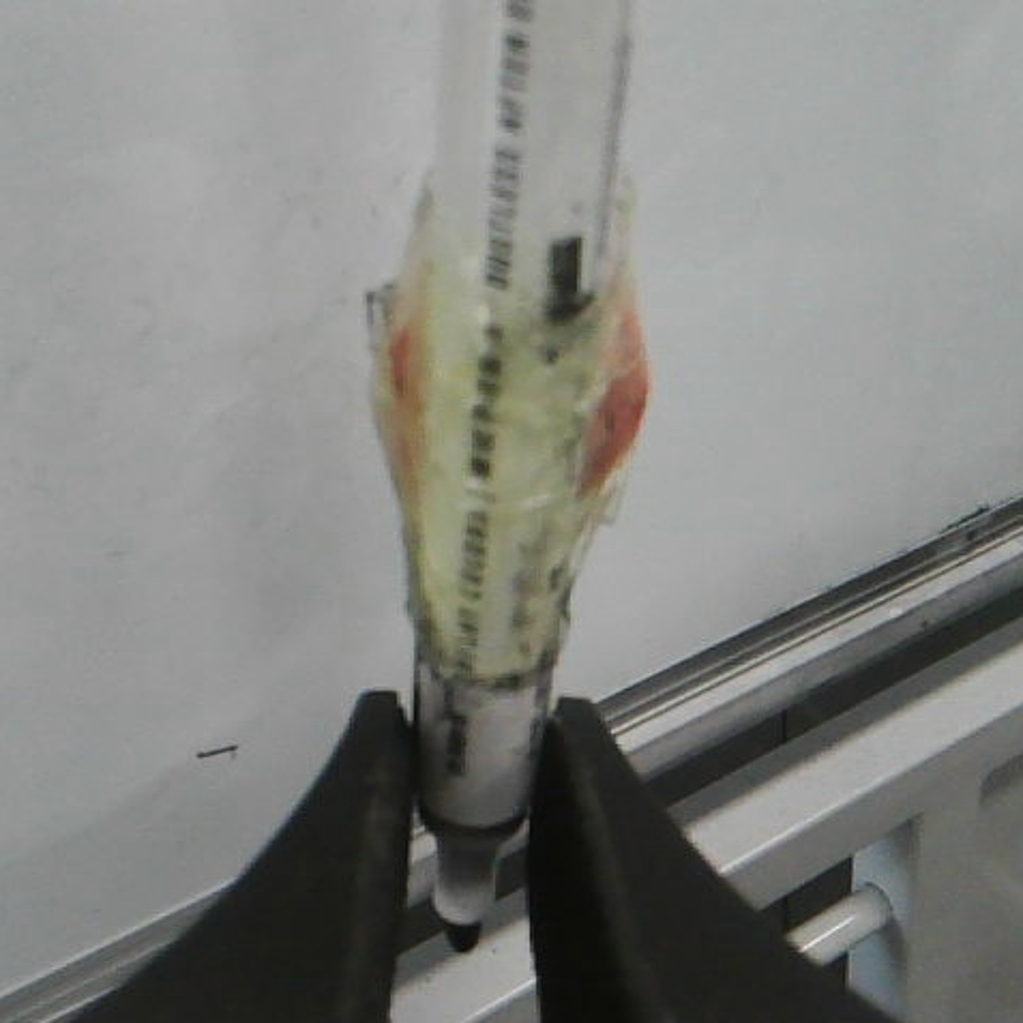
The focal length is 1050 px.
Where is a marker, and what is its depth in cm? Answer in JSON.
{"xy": [513, 380], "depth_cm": 8.8}
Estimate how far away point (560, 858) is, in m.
0.09
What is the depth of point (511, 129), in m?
0.08
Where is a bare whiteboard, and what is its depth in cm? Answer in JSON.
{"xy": [95, 230], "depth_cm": 11.8}
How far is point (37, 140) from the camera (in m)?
0.11
